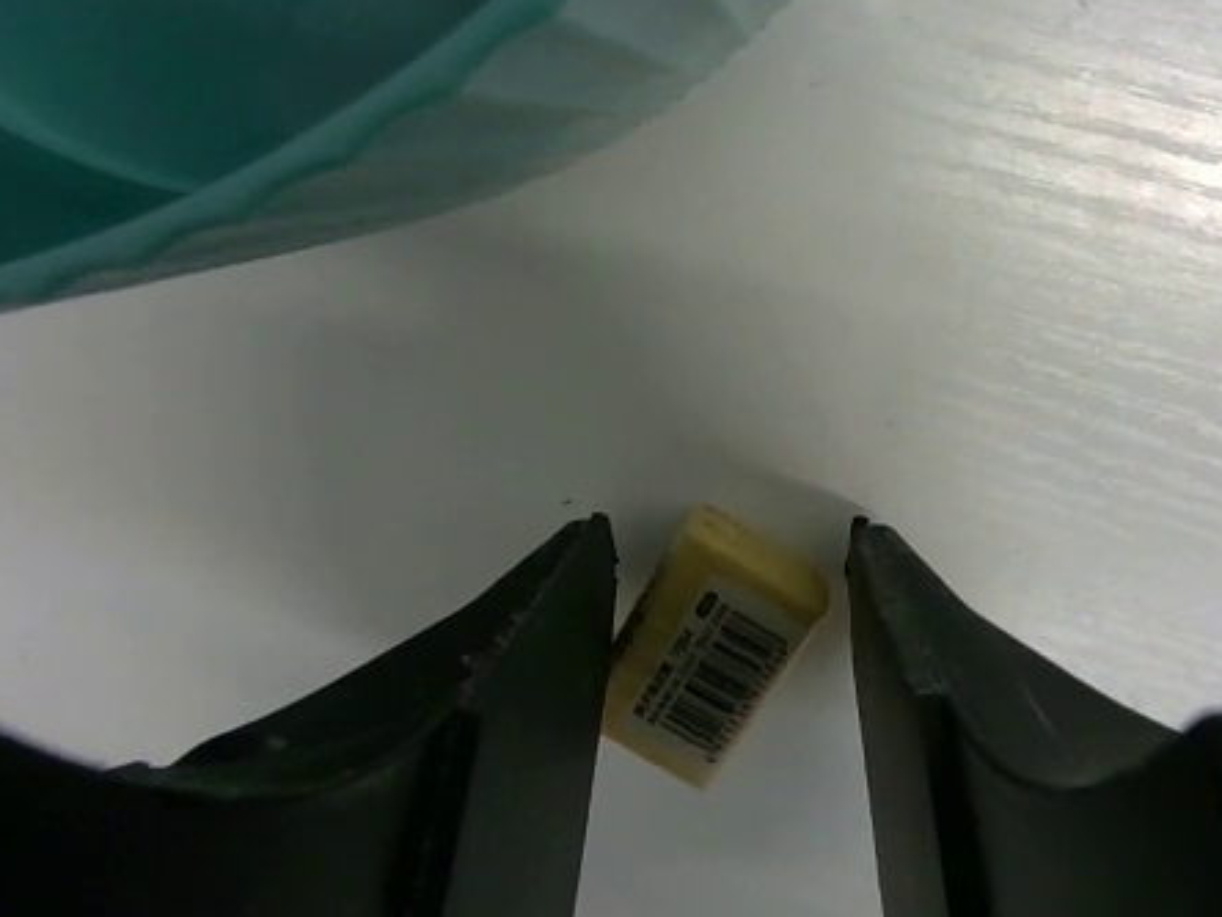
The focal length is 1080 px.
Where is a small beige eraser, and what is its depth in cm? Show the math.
Position in the image: (711, 648)
Edge pixels: (642, 756), (772, 539)
Size in pixels = √((772 - 642)² + (756 - 539)²) = 253 px
Physical size ≈ 3.4 cm
Distance = focal length × physical size / size in pixels = 1080 × 3.4 / 253 = 14.5 cm
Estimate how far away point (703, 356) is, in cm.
14.7
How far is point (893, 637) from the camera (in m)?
0.10
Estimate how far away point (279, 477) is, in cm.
15.5
